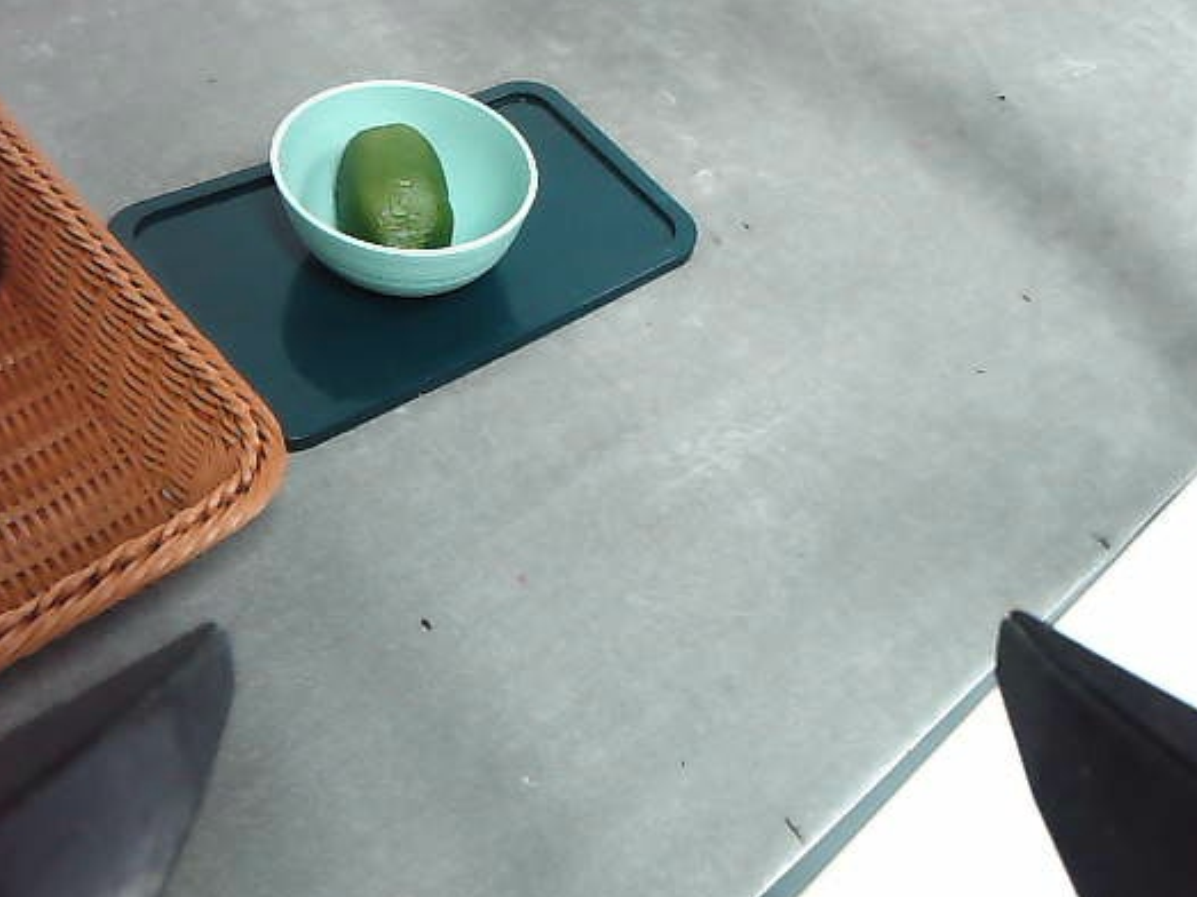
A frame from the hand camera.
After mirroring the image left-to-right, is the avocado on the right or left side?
Right.
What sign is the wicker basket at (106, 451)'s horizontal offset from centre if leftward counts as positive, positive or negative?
Positive.
